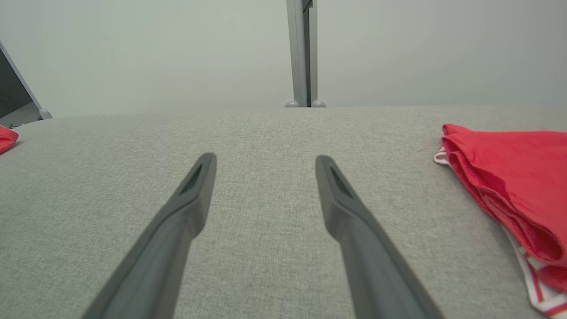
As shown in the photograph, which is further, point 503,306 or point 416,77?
point 416,77

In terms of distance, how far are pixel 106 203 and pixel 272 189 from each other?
16.7cm

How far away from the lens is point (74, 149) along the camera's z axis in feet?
1.134

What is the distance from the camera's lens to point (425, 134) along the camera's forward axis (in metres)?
0.299

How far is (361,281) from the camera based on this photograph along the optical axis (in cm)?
6.5

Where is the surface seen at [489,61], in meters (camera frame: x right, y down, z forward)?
(0.455, -0.217, 0.554)

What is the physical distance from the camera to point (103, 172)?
28.7 cm

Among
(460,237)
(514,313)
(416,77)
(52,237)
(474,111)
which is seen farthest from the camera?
(416,77)

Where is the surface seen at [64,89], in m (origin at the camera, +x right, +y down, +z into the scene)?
(-0.766, -0.244, 0.808)

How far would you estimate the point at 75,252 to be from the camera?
0.653 ft

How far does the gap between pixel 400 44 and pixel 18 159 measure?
74.7cm

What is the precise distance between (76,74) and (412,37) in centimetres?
98.9

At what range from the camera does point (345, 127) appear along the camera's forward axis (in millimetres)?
328

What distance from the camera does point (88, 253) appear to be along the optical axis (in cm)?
19.8

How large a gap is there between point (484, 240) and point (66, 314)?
0.295 metres

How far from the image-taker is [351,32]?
56.9 centimetres

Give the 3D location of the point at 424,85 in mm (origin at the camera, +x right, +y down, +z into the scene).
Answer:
(340, -178, 613)

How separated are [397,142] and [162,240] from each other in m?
0.276

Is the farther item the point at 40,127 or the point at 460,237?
the point at 40,127

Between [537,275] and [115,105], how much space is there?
3.320ft

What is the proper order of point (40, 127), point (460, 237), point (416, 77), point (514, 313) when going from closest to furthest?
point (514, 313) < point (460, 237) < point (40, 127) < point (416, 77)

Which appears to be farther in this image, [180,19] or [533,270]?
[180,19]

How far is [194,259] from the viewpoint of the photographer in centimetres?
18.7
